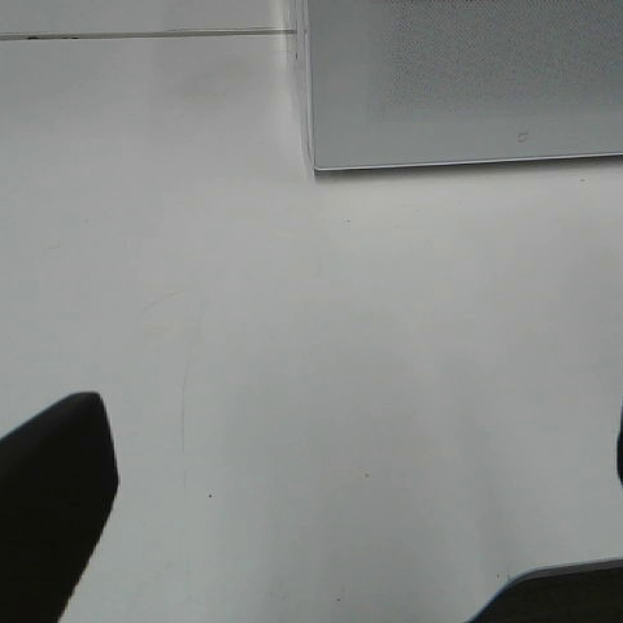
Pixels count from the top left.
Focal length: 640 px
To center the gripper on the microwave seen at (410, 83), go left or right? right
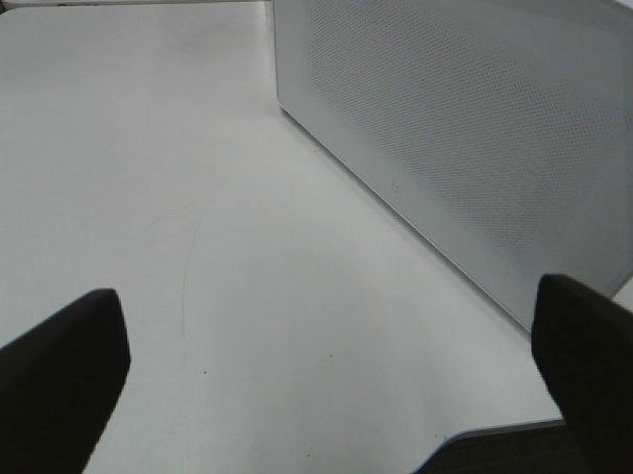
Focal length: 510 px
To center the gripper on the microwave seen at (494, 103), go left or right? right
